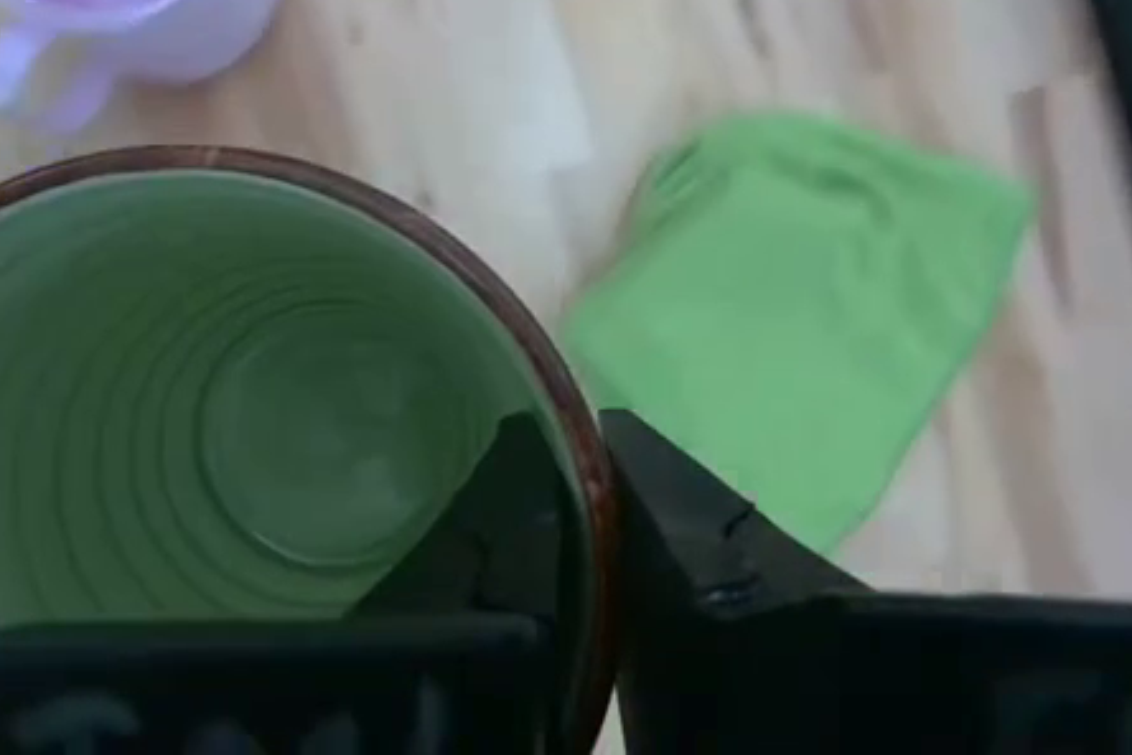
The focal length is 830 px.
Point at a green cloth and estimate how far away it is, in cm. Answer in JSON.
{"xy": [782, 321], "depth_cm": 30.3}
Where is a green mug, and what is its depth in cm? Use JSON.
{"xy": [153, 390], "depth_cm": 14.2}
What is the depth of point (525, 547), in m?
0.070
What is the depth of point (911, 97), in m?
0.351
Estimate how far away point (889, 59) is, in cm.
35.0
